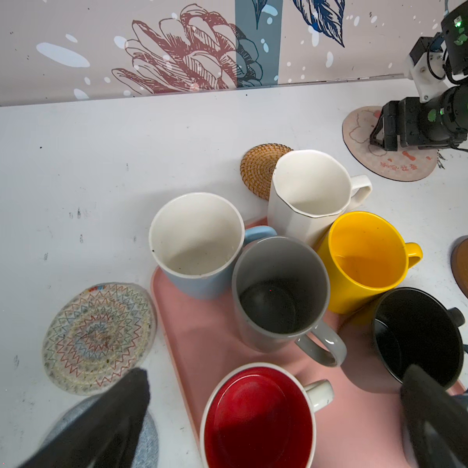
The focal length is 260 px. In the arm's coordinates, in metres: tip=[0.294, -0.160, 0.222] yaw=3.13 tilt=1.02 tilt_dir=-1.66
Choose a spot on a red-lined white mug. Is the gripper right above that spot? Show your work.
Red-lined white mug: at (257, 429)
Where the gripper would land: (245, 395)
Offset right in the image ≈ 0.013 m
Offset up in the image ≈ -0.027 m
Image right, in the arm's axes = (cos(yaw), sin(yaw)) = (cos(3.13), sin(3.13)) = (-1.000, 0.012)
Image up, in the arm's axes = (-sin(yaw), cos(yaw)) = (-0.012, -1.000)
Move = offset right · image right + offset up · image up = 0.013 · (-1.000, 0.012) + (-0.027) · (-0.012, -1.000) = (-0.013, 0.027) m
Target = tip + move = (0.294, -0.160) + (-0.013, 0.027) = (0.281, -0.133) m
Distance to move = √((-0.013)² + 0.027²) = 0.030 m
Lined up (within 0.02 m)? 0.030 ≥ 0.02, so no
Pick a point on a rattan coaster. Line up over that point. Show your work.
Rattan coaster: at (260, 160)
Where the gripper would land: (245, 395)
Offset right in the image ≈ 0.010 m
Offset up in the image ≈ 0.301 m
Image right, in the arm's axes = (cos(yaw), sin(yaw)) = (cos(3.13), sin(3.13)) = (-1.000, 0.012)
Image up, in the arm's axes = (-sin(yaw), cos(yaw)) = (-0.012, -1.000)
Move = offset right · image right + offset up · image up = 0.010 · (-1.000, 0.012) + 0.301 · (-0.012, -1.000) = (-0.014, -0.301) m
Target = tip + move = (0.294, -0.160) + (-0.014, -0.301) = (0.280, -0.461) m
Distance to move = √((-0.014)² + (-0.301)²) = 0.301 m
Lined up before moving (within 0.02 m)? 0.301 ≥ 0.02, so no
